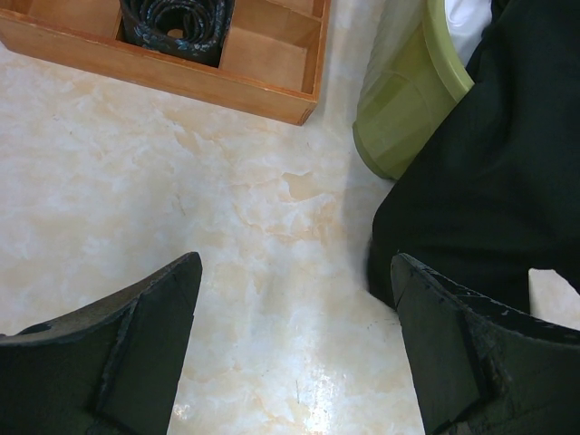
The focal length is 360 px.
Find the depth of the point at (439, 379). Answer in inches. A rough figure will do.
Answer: 4
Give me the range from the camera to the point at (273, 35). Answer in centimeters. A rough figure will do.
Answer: 36
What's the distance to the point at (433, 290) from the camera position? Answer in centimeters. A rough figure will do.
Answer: 10
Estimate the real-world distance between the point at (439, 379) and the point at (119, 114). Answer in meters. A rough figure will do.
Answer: 0.32
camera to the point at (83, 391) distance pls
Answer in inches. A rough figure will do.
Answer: 3
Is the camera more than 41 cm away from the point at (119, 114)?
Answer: nope
